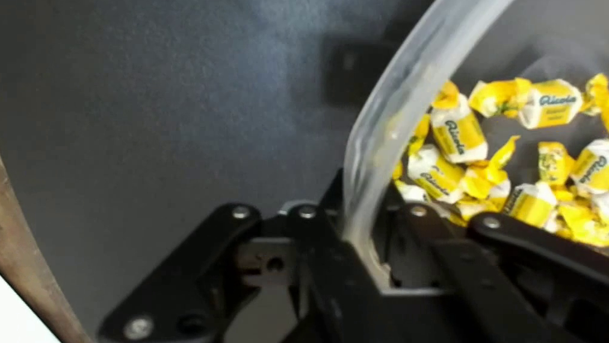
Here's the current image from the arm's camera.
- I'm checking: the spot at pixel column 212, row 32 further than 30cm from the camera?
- no
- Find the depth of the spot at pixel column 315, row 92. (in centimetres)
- 21.4cm
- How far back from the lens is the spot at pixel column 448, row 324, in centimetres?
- 9.1cm
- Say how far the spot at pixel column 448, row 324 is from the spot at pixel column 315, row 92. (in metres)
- 0.143m
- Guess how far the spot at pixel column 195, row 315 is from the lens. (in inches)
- 3.5in
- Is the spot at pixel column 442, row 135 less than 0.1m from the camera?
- no
